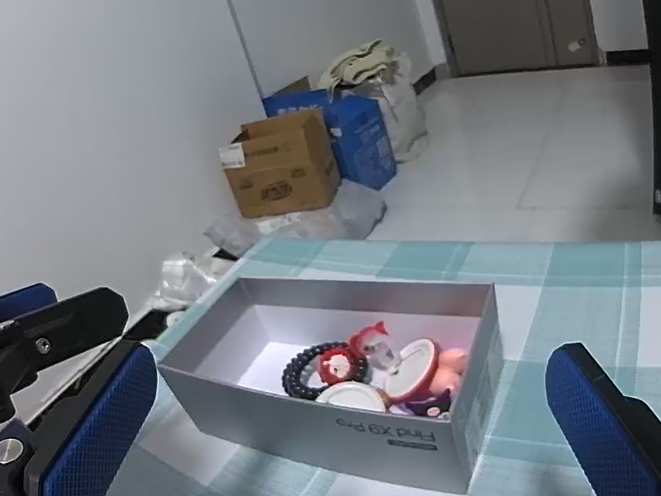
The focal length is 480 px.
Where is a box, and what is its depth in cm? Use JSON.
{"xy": [230, 357], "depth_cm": 31.3}
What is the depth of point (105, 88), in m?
1.005
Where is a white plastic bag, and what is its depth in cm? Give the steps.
Pixel: (355, 209)
Endpoints: (206, 230), (384, 205)
Span in pixels = sqrt((384 - 206)^2 + (230 - 205)^2) = 180 px
True span ≈ 49.5 cm
Distance from the camera = focal length * true span / span in pixels = 480 * 49.5 / 180 = 132.0 cm
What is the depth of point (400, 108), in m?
1.623
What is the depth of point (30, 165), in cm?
85.8
